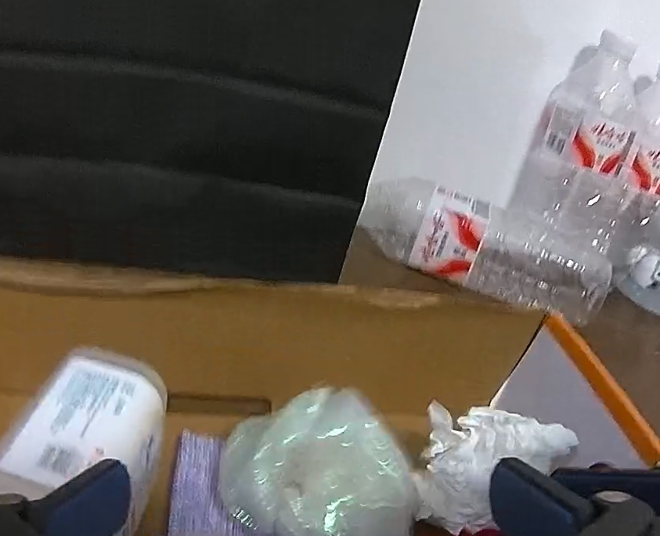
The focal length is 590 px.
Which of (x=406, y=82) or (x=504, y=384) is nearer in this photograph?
(x=504, y=384)

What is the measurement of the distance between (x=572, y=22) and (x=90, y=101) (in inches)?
15.21

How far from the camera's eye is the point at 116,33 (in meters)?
0.30

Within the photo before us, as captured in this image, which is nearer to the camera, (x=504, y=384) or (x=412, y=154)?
(x=504, y=384)

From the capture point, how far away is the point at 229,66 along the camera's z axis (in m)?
0.32

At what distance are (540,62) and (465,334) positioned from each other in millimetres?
300

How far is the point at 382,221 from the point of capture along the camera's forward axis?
44.1cm

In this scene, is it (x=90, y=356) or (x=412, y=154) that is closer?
(x=90, y=356)

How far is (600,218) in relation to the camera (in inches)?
19.29

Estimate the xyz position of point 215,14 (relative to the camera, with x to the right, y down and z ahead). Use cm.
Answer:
(-6.3, -14.4, 30.4)

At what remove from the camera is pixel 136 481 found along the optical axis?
166 mm

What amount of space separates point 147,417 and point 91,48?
22.5 cm

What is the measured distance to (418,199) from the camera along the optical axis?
42.6 centimetres

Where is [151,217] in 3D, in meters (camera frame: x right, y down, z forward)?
(-0.109, -0.033, 0.349)

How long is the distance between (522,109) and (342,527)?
410 mm

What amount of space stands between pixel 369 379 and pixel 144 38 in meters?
0.22

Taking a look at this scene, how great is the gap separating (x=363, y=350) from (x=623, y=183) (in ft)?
1.09

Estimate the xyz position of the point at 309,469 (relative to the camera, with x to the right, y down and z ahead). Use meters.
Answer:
(-0.007, 0.066, 0.185)

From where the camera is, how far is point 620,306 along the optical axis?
0.50 m

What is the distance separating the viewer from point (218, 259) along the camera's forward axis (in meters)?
0.37

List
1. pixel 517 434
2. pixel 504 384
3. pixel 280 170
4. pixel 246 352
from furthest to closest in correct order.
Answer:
1. pixel 280 170
2. pixel 504 384
3. pixel 246 352
4. pixel 517 434

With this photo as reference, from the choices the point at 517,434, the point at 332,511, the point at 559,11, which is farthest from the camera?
the point at 559,11

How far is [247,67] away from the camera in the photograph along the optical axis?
320 mm
